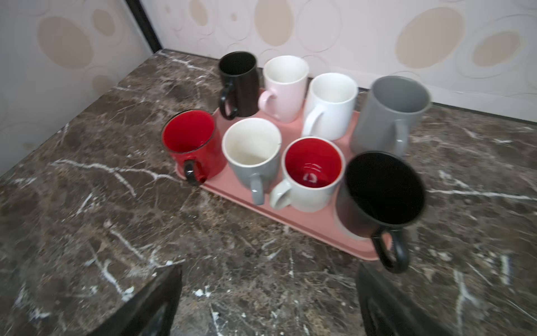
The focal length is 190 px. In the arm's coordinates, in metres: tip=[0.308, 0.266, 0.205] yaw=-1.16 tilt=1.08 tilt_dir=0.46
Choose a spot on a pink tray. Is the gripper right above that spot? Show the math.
Pink tray: at (305, 230)
Spot straight below the gripper: (278, 294)
Error right in the image ≈ 0.045 m
Error up in the image ≈ 0.078 m
Image right, in the arm's axes = (cos(yaw), sin(yaw)) = (cos(-1.16), sin(-1.16)) = (0.399, -0.917)
Image up, in the arm's axes = (-sin(yaw), cos(yaw)) = (0.917, 0.399)
Move = error right × image right + error up × image up = 0.045 × (0.399, -0.917) + 0.078 × (0.917, 0.399) = (0.089, -0.010) m
Goal = tip + move = (0.308, 0.266) + (0.089, -0.010) = (0.397, 0.256) m
Distance to move = √(0.089² + (-0.010)²) = 0.090 m
Lined up (within 0.02 m)? 0.090 ≥ 0.02, so no
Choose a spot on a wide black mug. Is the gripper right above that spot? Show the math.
Wide black mug: at (383, 189)
Spot straight below the gripper: (278, 294)
Error right in the image ≈ 0.150 m
Error up in the image ≈ 0.109 m
Image right, in the arm's axes = (cos(yaw), sin(yaw)) = (cos(-1.16), sin(-1.16)) = (0.399, -0.917)
Image up, in the arm's axes = (-sin(yaw), cos(yaw)) = (0.917, 0.399)
Move = error right × image right + error up × image up = 0.150 × (0.399, -0.917) + 0.109 × (0.917, 0.399) = (0.160, -0.094) m
Goal = tip + move = (0.308, 0.266) + (0.160, -0.094) = (0.468, 0.172) m
Distance to move = √(0.160² + (-0.094)²) = 0.186 m
Lined up (within 0.02 m)? 0.186 ≥ 0.02, so no
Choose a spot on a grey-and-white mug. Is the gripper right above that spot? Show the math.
Grey-and-white mug: at (251, 151)
Spot straight below the gripper: (278, 294)
Error right in the image ≈ -0.036 m
Error up in the image ≈ 0.182 m
Image right, in the arm's axes = (cos(yaw), sin(yaw)) = (cos(-1.16), sin(-1.16)) = (0.399, -0.917)
Image up, in the arm's axes = (-sin(yaw), cos(yaw)) = (0.917, 0.399)
Move = error right × image right + error up × image up = -0.036 × (0.399, -0.917) + 0.182 × (0.917, 0.399) = (0.153, 0.106) m
Goal = tip + move = (0.308, 0.266) + (0.153, 0.106) = (0.461, 0.372) m
Distance to move = √(0.153² + 0.106²) = 0.186 m
Lined up (within 0.02 m)? 0.186 ≥ 0.02, so no
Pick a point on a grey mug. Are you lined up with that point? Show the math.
Grey mug: at (392, 114)
Spot straight below the gripper: (278, 294)
Error right in the image ≈ 0.165 m
Error up in the image ≈ 0.187 m
Image right, in the arm's axes = (cos(yaw), sin(yaw)) = (cos(-1.16), sin(-1.16)) = (0.399, -0.917)
Image up, in the arm's axes = (-sin(yaw), cos(yaw)) = (0.917, 0.399)
Move = error right × image right + error up × image up = 0.165 × (0.399, -0.917) + 0.187 × (0.917, 0.399) = (0.237, -0.077) m
Goal = tip + move = (0.308, 0.266) + (0.237, -0.077) = (0.545, 0.189) m
Distance to move = √(0.237² + (-0.077)²) = 0.249 m
Lined up (within 0.02 m)? 0.249 ≥ 0.02, so no
